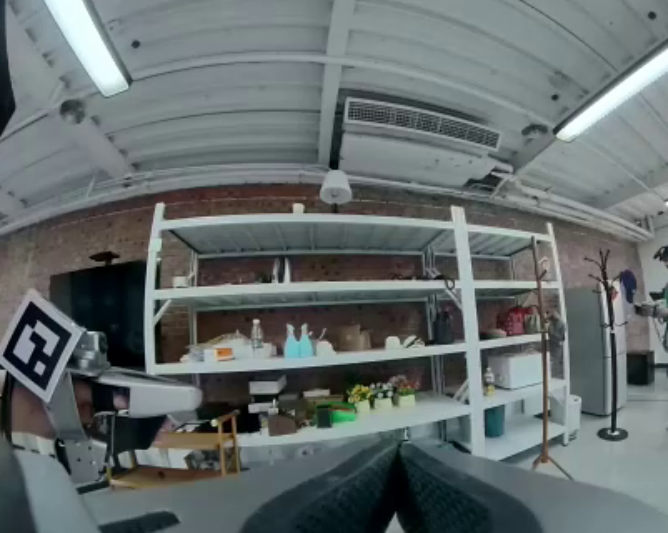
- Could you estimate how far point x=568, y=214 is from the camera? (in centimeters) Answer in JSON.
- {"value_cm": 229.0}
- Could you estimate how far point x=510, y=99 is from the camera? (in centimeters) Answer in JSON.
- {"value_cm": 156.2}
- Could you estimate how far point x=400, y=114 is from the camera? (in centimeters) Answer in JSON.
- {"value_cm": 168.9}
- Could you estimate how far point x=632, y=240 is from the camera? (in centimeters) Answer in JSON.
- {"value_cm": 262.8}
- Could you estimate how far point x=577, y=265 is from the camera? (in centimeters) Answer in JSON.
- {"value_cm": 236.7}
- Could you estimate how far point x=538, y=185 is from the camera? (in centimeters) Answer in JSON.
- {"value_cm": 251.7}
